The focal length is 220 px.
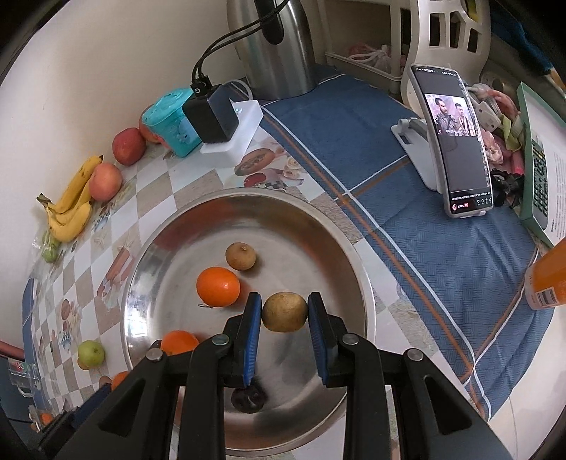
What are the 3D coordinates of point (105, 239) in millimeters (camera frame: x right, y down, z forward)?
(-288, -7, 268)

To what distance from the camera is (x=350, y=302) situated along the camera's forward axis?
0.15m

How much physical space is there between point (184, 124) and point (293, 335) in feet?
0.97

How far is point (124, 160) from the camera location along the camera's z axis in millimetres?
310

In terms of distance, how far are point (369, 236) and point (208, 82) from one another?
0.23 metres

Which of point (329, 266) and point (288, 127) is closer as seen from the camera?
point (329, 266)

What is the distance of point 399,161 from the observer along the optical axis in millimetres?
211

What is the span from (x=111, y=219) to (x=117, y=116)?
23.6cm

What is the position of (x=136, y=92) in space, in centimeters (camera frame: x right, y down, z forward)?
(-29.8, -30.8, 28.6)

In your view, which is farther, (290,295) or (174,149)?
(174,149)

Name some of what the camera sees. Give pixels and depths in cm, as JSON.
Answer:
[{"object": "small brown fruit", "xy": [284, 311], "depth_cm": 11.3}, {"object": "stand", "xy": [420, 154], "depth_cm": 20.6}]

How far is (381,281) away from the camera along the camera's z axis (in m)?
0.17

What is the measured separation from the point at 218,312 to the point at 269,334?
0.05 m

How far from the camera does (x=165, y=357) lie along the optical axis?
67 mm

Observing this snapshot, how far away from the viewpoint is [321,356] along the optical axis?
78 millimetres

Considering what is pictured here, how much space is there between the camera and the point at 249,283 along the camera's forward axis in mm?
193

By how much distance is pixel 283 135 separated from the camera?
0.26 m

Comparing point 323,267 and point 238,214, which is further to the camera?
point 238,214
